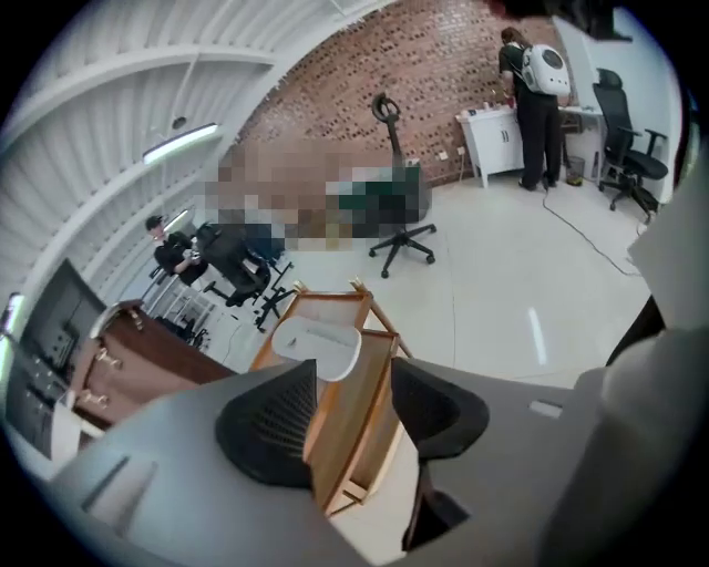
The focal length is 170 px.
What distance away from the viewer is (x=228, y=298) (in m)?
1.46

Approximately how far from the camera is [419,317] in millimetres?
1010

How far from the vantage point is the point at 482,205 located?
1.37 m

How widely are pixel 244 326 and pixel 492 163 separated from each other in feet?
12.85

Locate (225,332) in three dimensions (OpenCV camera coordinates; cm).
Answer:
(-217.4, 85.2, 233.1)

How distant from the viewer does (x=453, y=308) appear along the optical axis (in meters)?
0.93

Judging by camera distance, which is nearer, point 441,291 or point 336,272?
point 441,291

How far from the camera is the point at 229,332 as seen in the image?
2248 mm

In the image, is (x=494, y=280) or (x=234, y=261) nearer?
(x=494, y=280)

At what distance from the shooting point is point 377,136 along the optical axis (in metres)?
1.76

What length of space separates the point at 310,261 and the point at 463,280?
1932mm

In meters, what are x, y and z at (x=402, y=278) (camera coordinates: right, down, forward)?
(0.371, -0.027, 1.289)

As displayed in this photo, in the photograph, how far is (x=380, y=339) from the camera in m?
0.55

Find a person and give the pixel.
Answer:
[536, 105]

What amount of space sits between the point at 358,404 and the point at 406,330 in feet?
2.12

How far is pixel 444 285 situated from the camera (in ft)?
3.49

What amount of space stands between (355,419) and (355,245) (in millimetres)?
1815

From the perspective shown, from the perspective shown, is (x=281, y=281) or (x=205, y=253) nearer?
(x=205, y=253)

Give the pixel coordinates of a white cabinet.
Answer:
[496,143]
